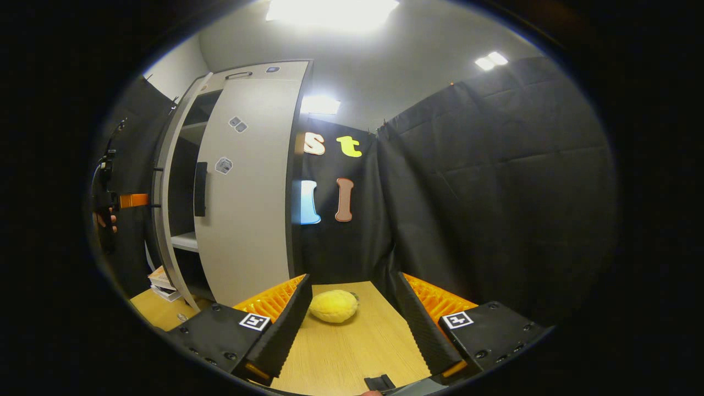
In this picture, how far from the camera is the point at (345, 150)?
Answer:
Its depth is about 48.2 inches.
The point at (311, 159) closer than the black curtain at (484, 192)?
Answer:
nope
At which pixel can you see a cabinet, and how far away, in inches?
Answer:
(248, 181), 14.0 inches
